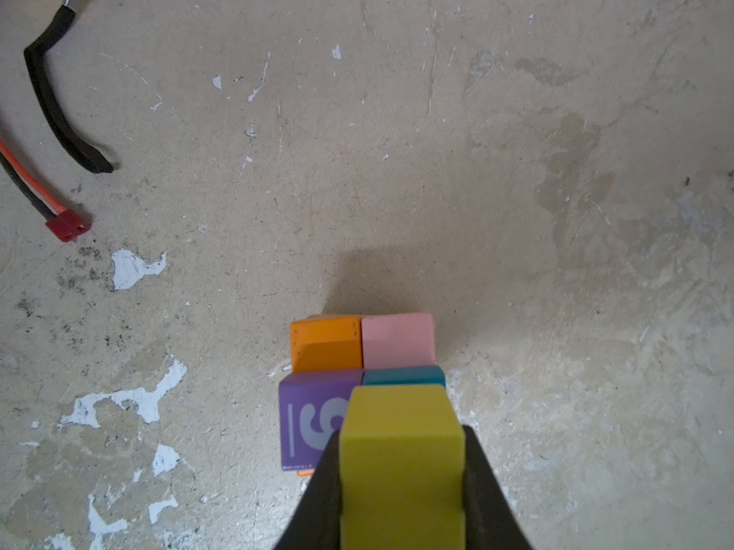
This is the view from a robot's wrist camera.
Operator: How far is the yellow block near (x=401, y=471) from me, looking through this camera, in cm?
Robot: Roughly 6.7 cm from the viewpoint.
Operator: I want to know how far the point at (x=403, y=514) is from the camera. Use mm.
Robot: Close to 67 mm.
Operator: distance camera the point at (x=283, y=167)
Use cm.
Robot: About 18.3 cm from the camera.
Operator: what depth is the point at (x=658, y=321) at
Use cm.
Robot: Roughly 16.0 cm.
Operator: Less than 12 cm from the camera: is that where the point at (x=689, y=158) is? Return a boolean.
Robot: false
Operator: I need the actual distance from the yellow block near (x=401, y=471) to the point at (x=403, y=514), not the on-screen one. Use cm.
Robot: 0.9 cm
